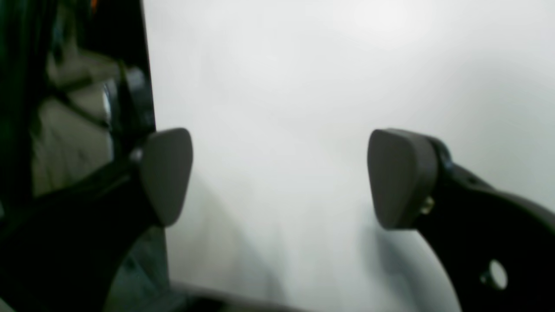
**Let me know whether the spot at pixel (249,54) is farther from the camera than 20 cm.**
yes

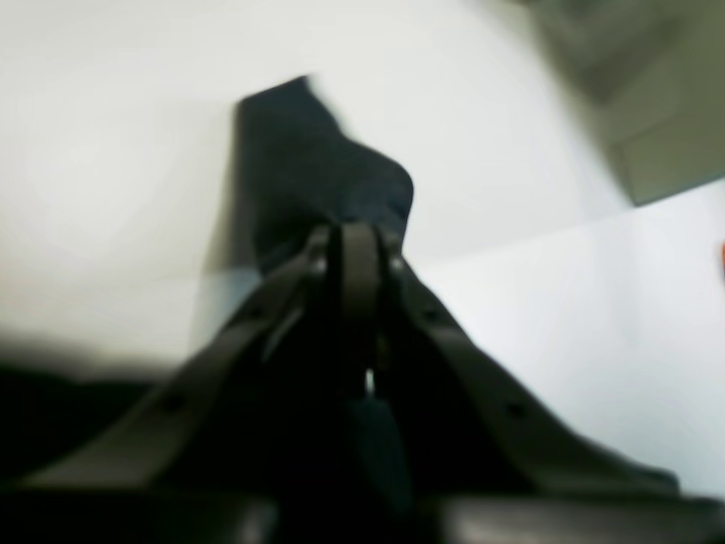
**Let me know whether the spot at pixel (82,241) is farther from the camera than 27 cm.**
no

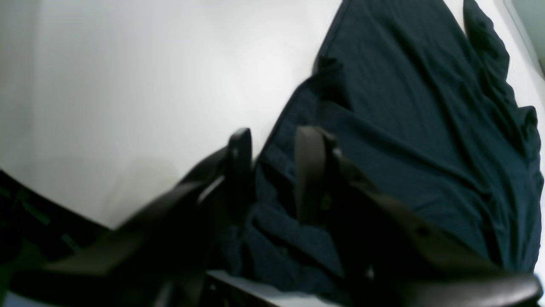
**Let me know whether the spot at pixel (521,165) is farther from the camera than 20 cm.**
yes

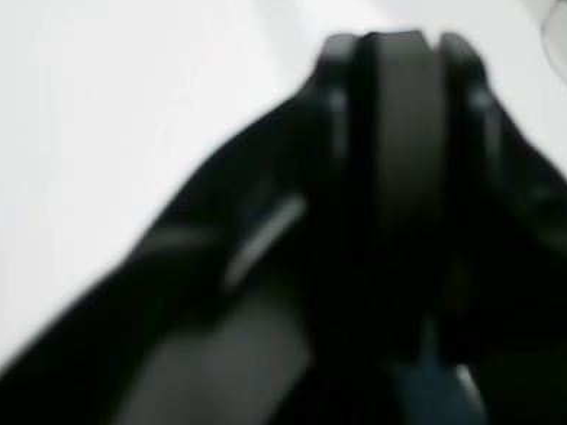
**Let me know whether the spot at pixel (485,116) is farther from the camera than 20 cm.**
no

